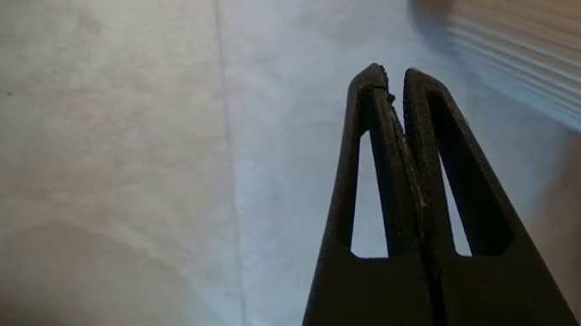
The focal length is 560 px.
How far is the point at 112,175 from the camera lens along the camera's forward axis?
1.949 ft

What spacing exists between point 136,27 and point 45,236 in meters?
0.235

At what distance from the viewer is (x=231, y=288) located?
0.694m

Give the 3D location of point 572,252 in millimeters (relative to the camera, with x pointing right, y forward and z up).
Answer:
(446, 846, -143)

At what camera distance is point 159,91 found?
0.569 meters

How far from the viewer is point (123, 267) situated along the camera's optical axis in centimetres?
64.3

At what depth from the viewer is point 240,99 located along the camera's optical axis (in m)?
0.595

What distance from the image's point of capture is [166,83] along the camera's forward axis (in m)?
0.567

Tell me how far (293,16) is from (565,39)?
284 mm

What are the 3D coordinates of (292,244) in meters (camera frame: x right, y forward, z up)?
(0.005, 0.691, -0.097)

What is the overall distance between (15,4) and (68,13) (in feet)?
0.135

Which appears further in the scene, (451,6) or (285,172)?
(285,172)

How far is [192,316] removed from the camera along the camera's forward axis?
69.5cm

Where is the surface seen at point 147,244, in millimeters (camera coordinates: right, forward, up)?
(-153, 639, -87)

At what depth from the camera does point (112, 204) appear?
1.994ft

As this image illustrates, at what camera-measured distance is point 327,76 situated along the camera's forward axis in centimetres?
61.1

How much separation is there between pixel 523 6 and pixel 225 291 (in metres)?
0.469

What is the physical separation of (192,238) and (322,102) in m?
0.211

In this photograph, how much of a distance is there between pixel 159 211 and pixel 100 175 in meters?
0.073
